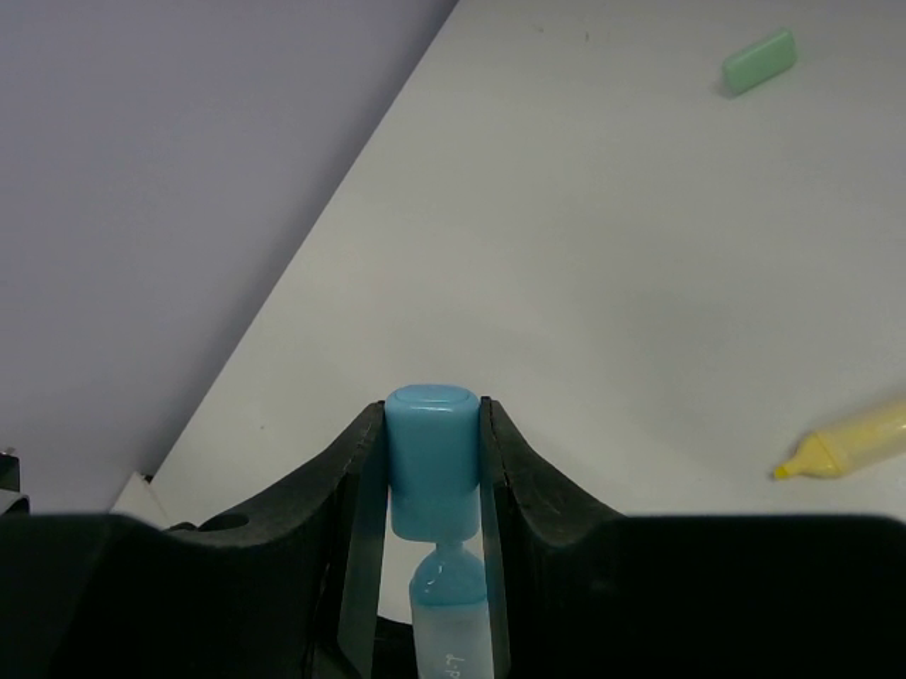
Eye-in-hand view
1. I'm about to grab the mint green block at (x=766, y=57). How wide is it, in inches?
Close to 0.9 in.
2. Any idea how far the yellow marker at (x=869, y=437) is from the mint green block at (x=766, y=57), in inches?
Approximately 9.7 in.
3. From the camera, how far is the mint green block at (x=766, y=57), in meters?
Looks like 0.353 m.
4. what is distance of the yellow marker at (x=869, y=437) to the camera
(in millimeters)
The depth is 254 mm.
